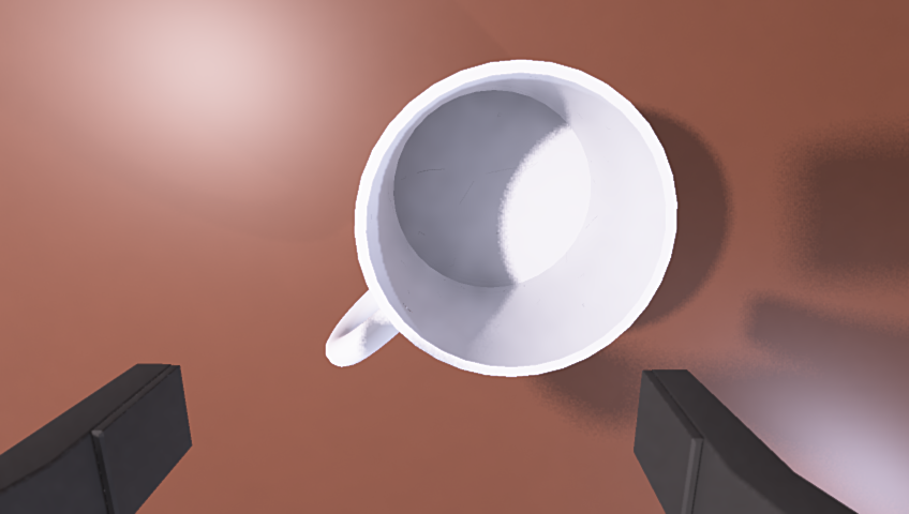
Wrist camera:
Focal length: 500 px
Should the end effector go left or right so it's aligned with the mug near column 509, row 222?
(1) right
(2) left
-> (1) right
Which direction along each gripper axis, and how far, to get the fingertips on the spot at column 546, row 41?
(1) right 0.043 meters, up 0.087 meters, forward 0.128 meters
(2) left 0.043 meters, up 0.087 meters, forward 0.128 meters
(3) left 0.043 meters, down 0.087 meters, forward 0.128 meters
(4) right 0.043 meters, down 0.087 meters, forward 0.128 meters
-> (1) right 0.043 meters, up 0.087 meters, forward 0.128 meters
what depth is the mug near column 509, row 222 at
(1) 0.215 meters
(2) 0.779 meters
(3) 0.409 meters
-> (1) 0.215 meters
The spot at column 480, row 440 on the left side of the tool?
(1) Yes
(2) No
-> (2) No
